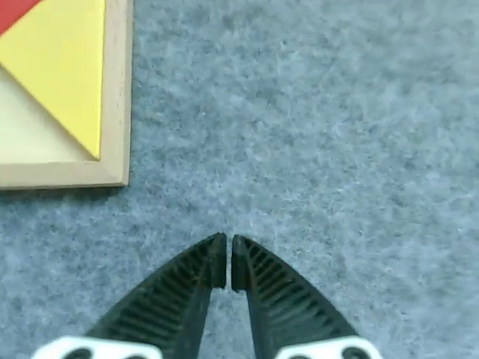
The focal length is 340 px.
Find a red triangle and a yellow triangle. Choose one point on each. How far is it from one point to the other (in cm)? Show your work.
Red triangle: pixel (7, 19), depth ≈ 14.5 cm
Yellow triangle: pixel (52, 48), depth ≈ 14.4 cm
Gap across the image ≈ 2.5 cm
Depth gap = 14.5 - 14.4 = 0.1 cm
Distance = sqrt(gap across the image^2 + depth gap^2) = sqrt(2.5^2 + 0.1^2) = 2.5 cm
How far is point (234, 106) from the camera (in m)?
0.152
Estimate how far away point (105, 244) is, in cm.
14.3
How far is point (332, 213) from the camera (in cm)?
14.7
